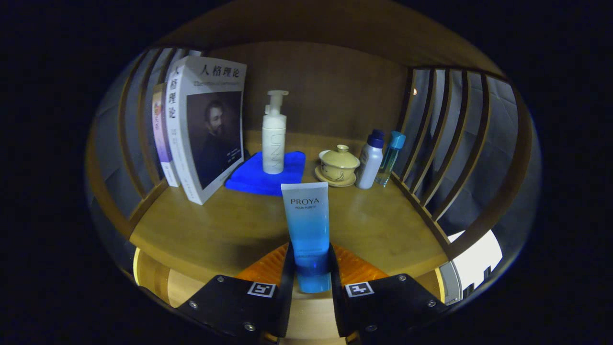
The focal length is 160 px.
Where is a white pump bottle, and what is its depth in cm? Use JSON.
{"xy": [273, 123], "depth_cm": 25.0}
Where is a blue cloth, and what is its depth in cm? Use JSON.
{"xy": [250, 180], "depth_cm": 26.5}
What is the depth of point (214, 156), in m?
0.230
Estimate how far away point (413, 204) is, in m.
0.277
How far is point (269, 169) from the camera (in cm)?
29.7
